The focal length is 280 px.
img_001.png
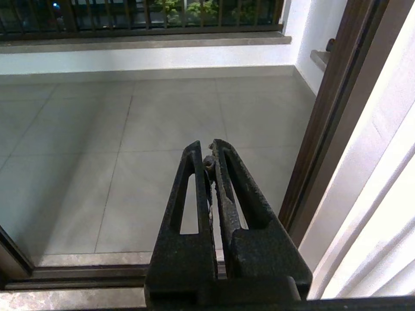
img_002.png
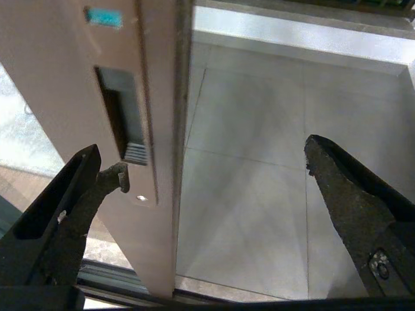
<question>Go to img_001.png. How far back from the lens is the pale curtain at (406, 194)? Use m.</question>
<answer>0.45</answer>
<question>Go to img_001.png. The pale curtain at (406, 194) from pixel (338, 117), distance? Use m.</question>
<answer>0.18</answer>
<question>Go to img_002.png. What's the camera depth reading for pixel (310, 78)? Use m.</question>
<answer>1.57</answer>
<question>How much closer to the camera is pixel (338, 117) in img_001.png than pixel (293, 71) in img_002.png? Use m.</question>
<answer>1.03</answer>
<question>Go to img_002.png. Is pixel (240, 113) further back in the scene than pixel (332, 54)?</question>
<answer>No.</answer>
